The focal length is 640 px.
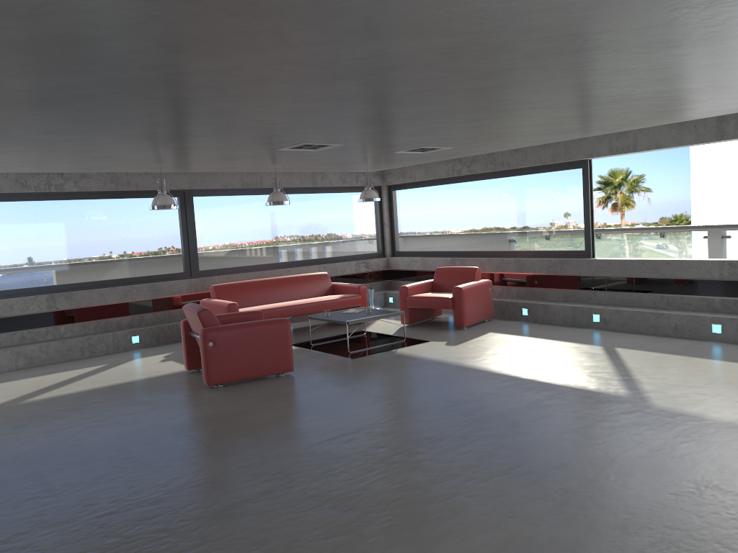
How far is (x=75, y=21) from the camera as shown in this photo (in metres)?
2.68

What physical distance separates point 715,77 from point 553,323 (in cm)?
546

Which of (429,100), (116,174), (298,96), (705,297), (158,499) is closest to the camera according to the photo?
(158,499)

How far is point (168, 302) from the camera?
10.5m

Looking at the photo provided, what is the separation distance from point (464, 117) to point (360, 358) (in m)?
3.50

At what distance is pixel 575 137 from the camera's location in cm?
815

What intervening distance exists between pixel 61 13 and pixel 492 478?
11.6ft

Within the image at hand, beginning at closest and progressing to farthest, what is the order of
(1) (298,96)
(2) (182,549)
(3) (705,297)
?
(2) (182,549), (1) (298,96), (3) (705,297)

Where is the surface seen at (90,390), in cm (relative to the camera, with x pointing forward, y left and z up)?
(734, 320, -131)

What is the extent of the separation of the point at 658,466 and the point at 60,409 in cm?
563

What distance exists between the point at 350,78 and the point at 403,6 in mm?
1348

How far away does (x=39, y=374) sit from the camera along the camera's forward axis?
27.7 ft

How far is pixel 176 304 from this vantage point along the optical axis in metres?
10.6

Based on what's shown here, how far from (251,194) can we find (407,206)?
10.7ft

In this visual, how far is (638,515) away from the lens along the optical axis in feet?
11.7

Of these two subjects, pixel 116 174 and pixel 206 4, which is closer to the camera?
pixel 206 4

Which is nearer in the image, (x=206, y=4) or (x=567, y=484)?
(x=206, y=4)

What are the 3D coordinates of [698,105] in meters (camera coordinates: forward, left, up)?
(6.12, -3.16, 1.64)

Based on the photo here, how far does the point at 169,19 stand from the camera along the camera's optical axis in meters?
2.73

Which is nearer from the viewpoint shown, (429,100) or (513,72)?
(513,72)

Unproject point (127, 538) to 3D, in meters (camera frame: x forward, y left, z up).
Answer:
(3.68, 1.39, -1.51)

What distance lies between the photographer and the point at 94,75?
141 inches

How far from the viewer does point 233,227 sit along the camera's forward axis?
446 inches
